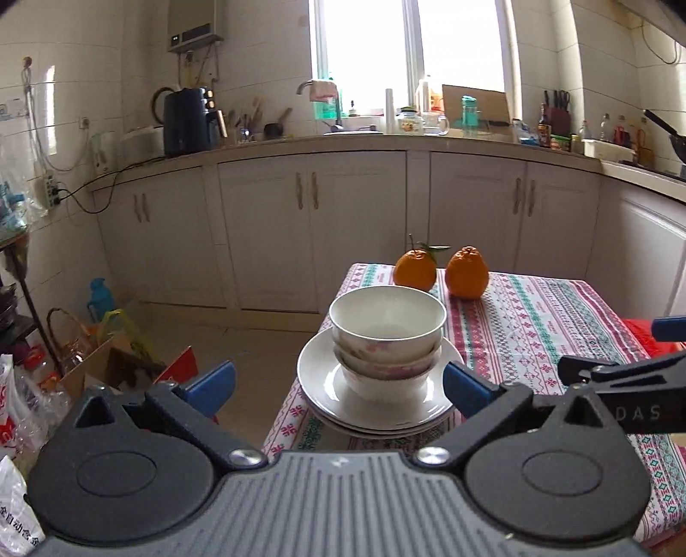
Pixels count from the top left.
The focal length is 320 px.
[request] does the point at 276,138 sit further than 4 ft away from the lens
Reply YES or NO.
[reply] YES
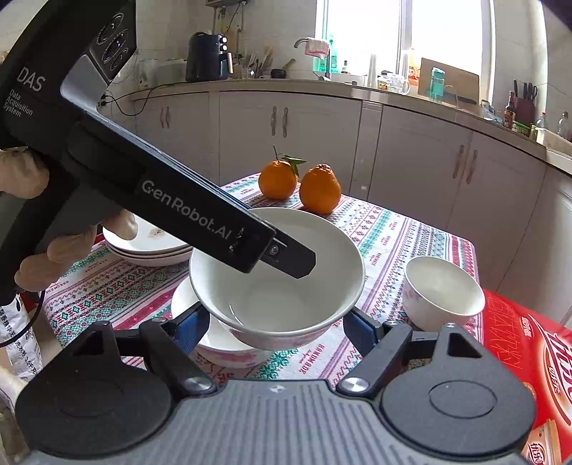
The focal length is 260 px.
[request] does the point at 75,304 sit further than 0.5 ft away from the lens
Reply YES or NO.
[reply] YES
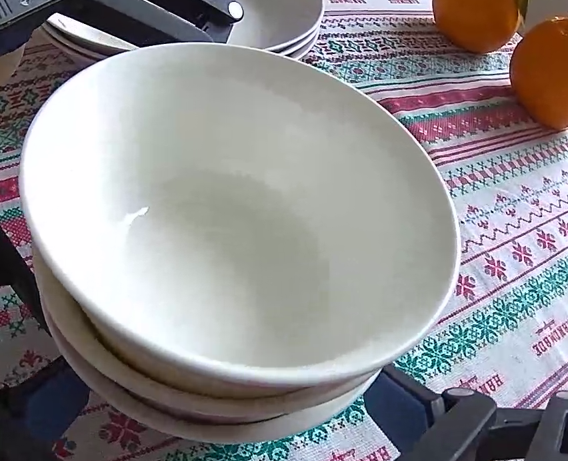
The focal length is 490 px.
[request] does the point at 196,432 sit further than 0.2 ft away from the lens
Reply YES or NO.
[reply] YES
